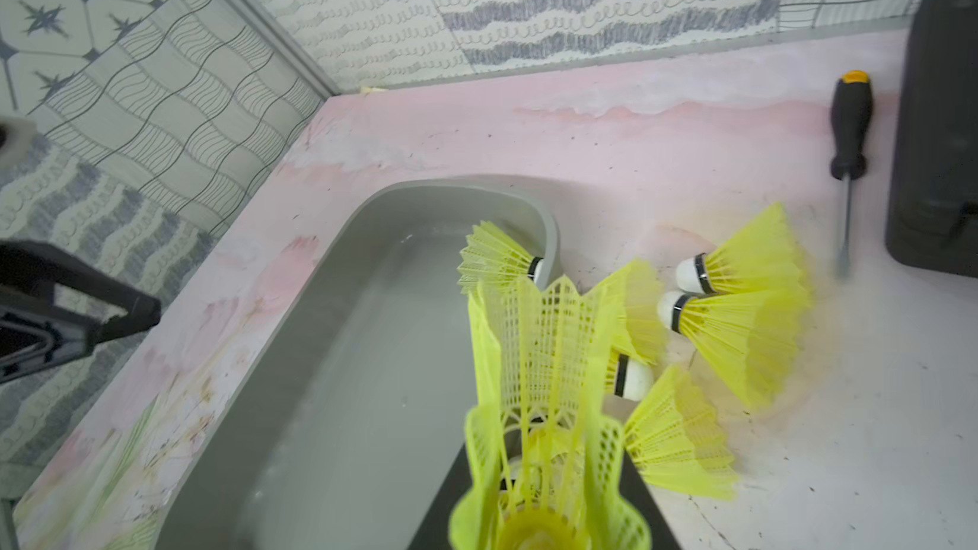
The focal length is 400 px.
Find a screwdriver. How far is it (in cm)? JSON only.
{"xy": [851, 111], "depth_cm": 28.8}
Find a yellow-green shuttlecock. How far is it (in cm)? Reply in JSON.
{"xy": [495, 259], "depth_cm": 32.7}
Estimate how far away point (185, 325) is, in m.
0.568
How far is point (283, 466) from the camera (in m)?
0.357
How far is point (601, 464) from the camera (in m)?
0.083
